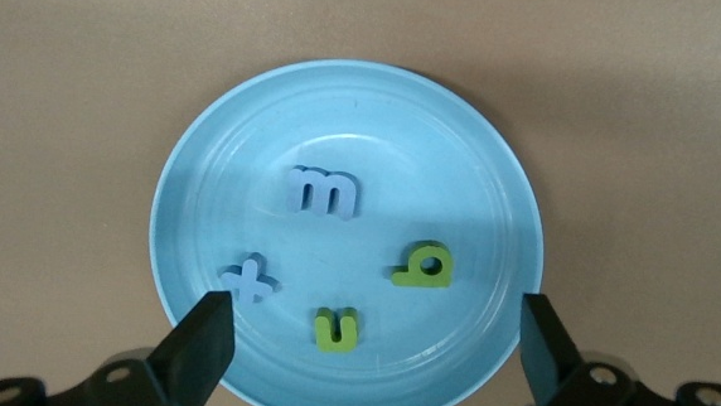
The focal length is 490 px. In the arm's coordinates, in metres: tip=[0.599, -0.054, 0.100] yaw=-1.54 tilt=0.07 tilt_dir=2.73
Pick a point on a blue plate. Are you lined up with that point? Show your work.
Blue plate: pixel (419, 170)
Spot straight below the gripper: (393, 222)
Error right in the picture ≈ 0.014 m
Error up in the picture ≈ 0.029 m
Picture right, in the arm's axes = (cos(yaw), sin(yaw)) = (cos(-1.54), sin(-1.54)) = (0.031, -1.000)
Picture up, in the arm's axes = (-sin(yaw), cos(yaw)) = (1.000, 0.031)
Move = error right × picture right + error up × picture up = 0.014 × (0.031, -1.000) + 0.029 × (1.000, 0.031) = (0.029, -0.013) m
Goal = tip + move = (0.599, -0.054) + (0.029, -0.013) = (0.628, -0.067) m
Distance to move = √(0.029² + (-0.013)²) = 0.032 m
Lined up (within 0.02 m)? 0.032 ≥ 0.02, so no
